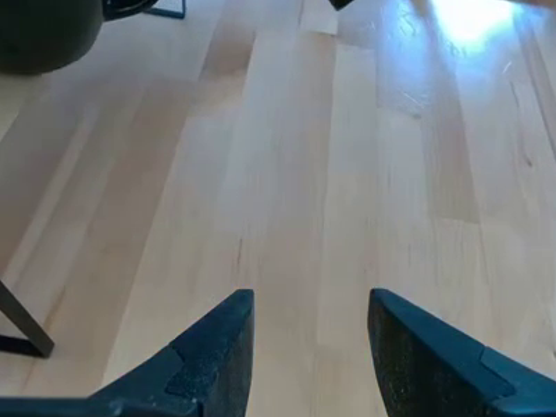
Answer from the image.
Measured in 3D, the distance from pixel <239, 198> to pixel <437, 180> is 7.5 inches.
Of pixel <509, 79> and pixel <289, 116>, the camera is closer to pixel <289, 116>.
Pixel <471, 280> appears at a camera distance of 14.6 inches.
Relative to the camera, pixel <437, 180> sits at a depth of 17.0 inches.
